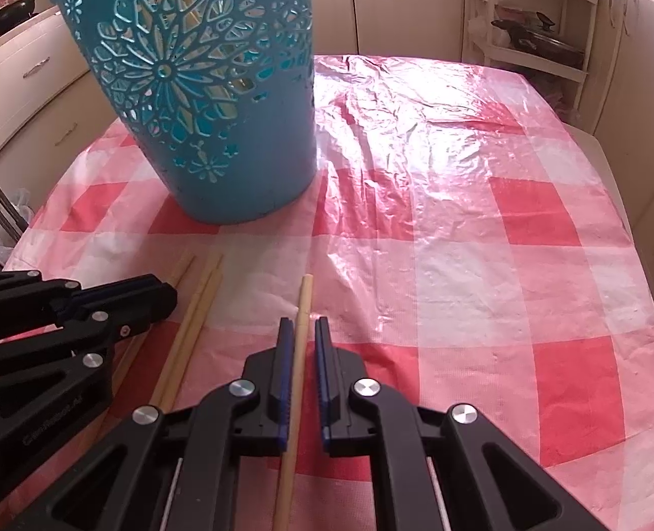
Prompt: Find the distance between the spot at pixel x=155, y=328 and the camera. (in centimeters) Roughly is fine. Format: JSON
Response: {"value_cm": 14}

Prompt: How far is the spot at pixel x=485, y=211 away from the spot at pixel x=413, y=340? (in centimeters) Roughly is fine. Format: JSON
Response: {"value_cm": 9}

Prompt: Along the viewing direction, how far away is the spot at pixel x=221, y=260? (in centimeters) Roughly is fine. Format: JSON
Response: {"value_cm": 16}

